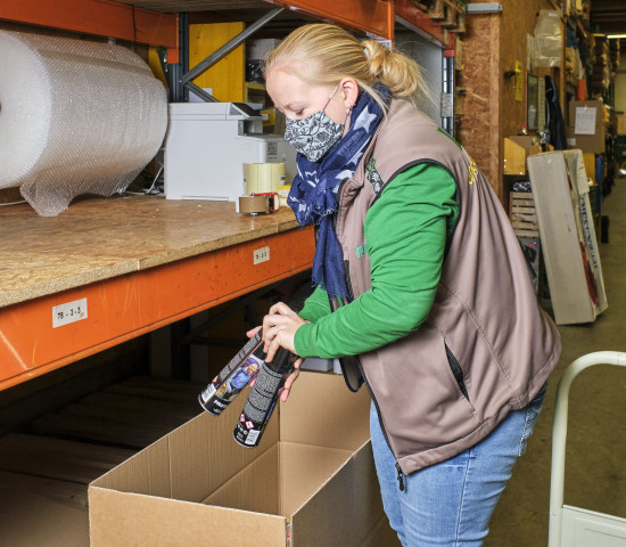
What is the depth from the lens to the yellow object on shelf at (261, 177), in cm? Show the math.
Edge pixels: (243, 178), (285, 178)
Actual size across the line of sight ≈ 17.7 cm
Size in the image = 285 - 243 = 42 px
Focal length ≈ 800 px
Depth = focal length * actual size / size in the image = 800 * 17.7 / 42 = 337.1 cm
